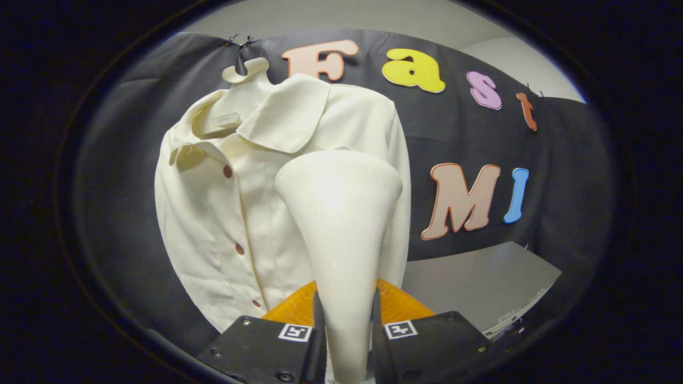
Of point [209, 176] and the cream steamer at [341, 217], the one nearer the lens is the cream steamer at [341, 217].
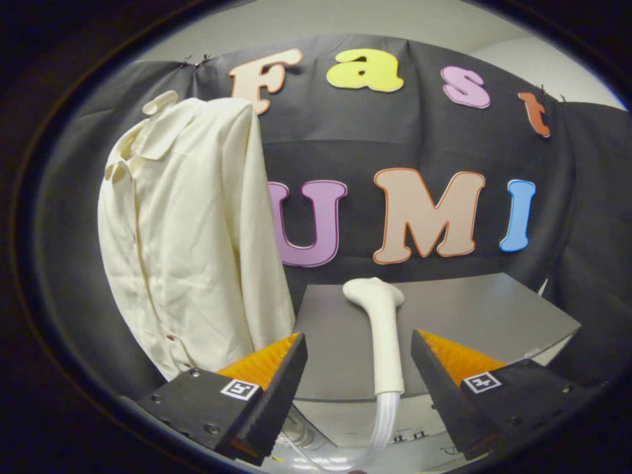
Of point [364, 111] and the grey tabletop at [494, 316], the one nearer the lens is the grey tabletop at [494, 316].
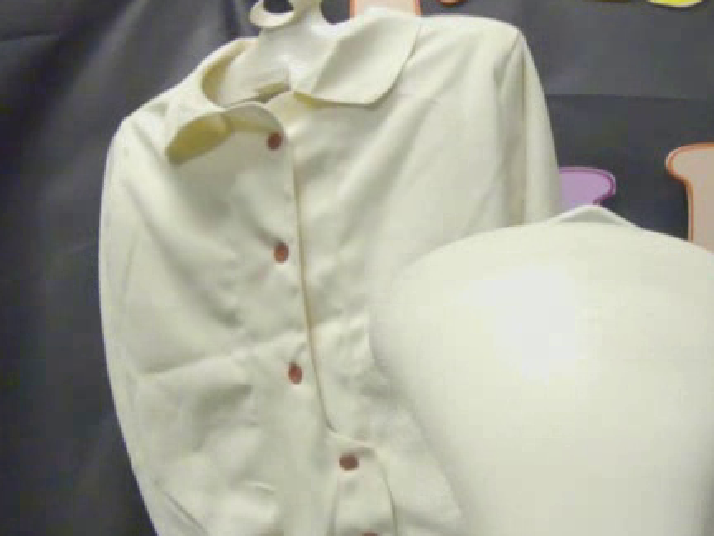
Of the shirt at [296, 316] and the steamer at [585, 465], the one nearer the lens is the steamer.
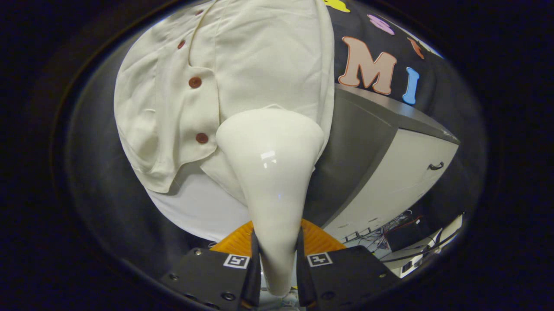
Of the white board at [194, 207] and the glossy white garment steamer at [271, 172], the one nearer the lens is the glossy white garment steamer.
